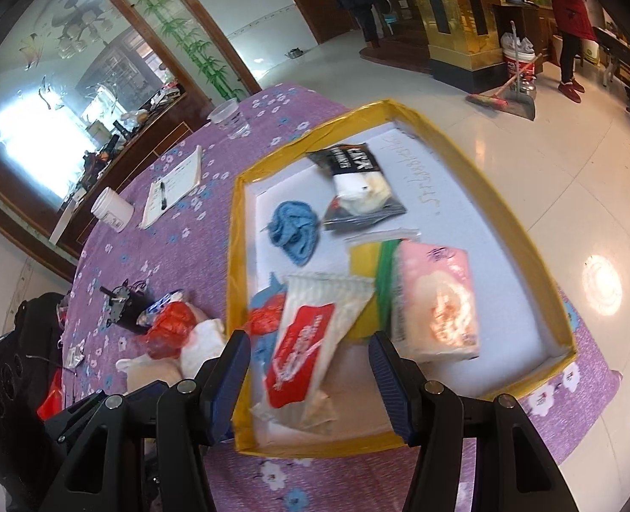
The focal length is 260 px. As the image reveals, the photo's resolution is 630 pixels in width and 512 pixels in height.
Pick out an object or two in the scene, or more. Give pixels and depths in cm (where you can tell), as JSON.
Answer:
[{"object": "black snack bag", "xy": [355, 177], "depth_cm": 21.9}, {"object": "red plastic bag", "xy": [172, 326], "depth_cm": 20.9}, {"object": "blue cloth", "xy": [295, 228], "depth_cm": 24.0}, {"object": "clear cup", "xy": [229, 118]}, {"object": "pink tissue pack", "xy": [436, 301], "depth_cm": 14.4}, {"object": "white jar", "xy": [112, 209], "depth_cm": 52.1}]

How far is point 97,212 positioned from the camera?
1.635 feet

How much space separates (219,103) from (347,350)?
1.443 metres

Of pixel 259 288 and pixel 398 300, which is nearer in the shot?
pixel 398 300

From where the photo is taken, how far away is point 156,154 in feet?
3.475

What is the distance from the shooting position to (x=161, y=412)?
0.058 m

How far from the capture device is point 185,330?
213 mm

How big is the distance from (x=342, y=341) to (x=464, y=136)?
1580 millimetres

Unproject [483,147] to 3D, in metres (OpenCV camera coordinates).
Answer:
(0.959, -0.627, 1.167)

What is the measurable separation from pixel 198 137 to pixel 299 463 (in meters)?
0.747

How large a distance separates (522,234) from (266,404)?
0.204m

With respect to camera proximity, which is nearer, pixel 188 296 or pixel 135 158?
pixel 188 296

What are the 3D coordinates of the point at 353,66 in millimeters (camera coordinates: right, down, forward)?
(451, -2173, 2392)

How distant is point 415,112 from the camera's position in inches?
9.08

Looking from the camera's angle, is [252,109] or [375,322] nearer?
[375,322]

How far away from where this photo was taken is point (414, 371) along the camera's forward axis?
8.4cm

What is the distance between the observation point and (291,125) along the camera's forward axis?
0.430 meters

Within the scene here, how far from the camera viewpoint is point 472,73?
4.208 ft
